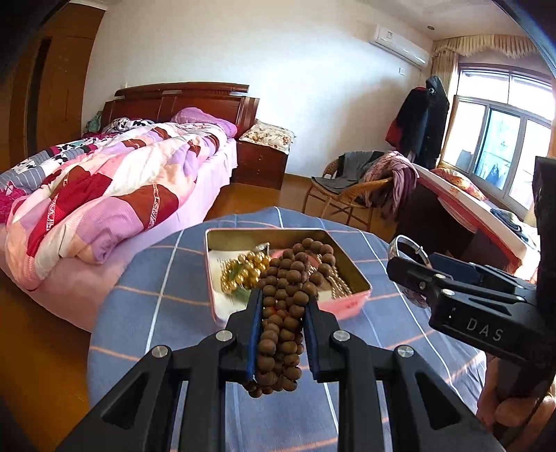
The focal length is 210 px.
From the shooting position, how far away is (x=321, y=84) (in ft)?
6.350

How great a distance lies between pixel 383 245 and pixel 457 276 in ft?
0.994

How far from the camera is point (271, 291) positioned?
114 millimetres

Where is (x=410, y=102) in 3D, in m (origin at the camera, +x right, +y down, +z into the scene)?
(1.374, -1.448, 1.599)

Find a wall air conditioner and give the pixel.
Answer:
[398,47]

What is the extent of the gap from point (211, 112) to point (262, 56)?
89.3cm

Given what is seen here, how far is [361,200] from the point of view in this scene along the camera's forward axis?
1272 millimetres

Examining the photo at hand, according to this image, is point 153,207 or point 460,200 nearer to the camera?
point 153,207

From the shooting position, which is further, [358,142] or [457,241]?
[358,142]

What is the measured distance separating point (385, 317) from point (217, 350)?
283mm

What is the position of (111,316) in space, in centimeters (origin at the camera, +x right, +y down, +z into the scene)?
(-19.1, 8.7, 17.4)

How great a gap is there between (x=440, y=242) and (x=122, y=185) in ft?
6.570

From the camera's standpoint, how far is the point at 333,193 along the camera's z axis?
4.133 ft

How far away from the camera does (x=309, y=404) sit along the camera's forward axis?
0.161 metres

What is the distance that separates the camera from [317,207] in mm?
1975

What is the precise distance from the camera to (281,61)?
1.767m

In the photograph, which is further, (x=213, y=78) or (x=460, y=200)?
(x=213, y=78)

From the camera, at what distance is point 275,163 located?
208.1 centimetres
